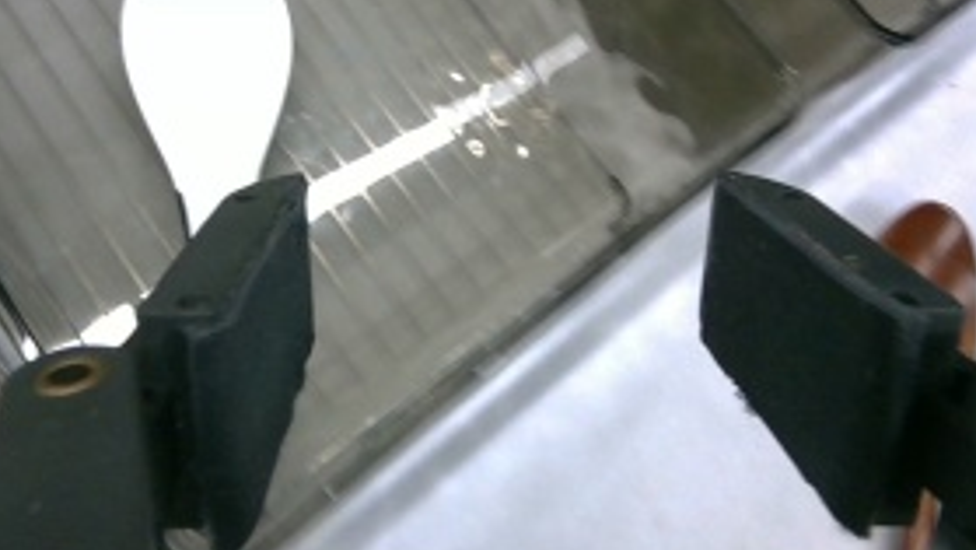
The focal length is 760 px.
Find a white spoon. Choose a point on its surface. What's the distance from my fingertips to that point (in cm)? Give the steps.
Where the fingertips would meet: pixel (511, 225), depth: about 11.4 cm
White spoon: pixel (208, 29), depth: about 19.7 cm
Forward = object depth - fingertip depth = 19.7 - 11.4 = 8.3 cm
Right of the fingertips: about -7.2 cm
Down from the fingertips: about -4.5 cm
Total distance = sqrt(forward^2 + right^2 + down^2) = sqrt(8.3^2 + (-7.2)^2 + (-4.5)^2) = 11.9 cm
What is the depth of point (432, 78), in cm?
23.3
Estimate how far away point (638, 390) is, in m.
0.215
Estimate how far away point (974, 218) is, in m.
0.270
